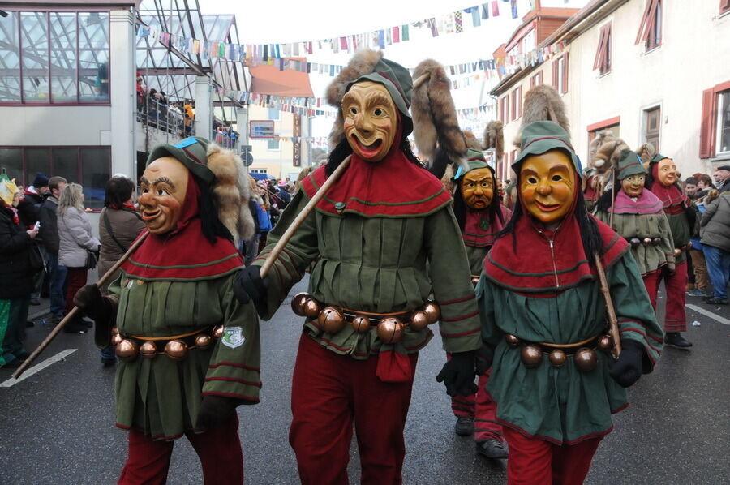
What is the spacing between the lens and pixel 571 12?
27.2m

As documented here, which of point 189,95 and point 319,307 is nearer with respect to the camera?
point 319,307

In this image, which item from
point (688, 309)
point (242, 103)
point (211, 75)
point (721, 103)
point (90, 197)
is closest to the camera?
point (688, 309)

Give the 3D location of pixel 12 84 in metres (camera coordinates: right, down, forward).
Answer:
(-9.20, -4.12, 16.16)

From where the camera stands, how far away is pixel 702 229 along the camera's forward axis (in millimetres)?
9047

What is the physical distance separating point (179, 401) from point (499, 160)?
3.95m

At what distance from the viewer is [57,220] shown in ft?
23.4

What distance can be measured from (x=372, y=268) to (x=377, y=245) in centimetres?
10

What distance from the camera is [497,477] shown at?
346cm

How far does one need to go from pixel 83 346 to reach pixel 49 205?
181 centimetres

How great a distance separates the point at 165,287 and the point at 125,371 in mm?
395

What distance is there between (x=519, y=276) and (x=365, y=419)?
862 millimetres

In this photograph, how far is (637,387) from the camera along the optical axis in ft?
16.6

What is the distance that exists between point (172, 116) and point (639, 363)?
19.6 m

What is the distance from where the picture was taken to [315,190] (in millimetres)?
2660

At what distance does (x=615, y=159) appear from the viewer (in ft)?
15.3

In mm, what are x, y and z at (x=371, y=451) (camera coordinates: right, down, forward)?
(28, 836, 2479)

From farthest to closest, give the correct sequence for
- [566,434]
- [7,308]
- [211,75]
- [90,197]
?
[211,75] > [90,197] > [7,308] > [566,434]

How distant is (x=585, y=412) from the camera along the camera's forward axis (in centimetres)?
249

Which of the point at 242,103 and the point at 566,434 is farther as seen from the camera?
the point at 242,103

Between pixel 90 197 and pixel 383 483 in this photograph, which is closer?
pixel 383 483

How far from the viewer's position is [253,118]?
59.1 meters

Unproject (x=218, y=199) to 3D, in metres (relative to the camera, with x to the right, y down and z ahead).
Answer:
(-0.66, -0.19, 2.78)
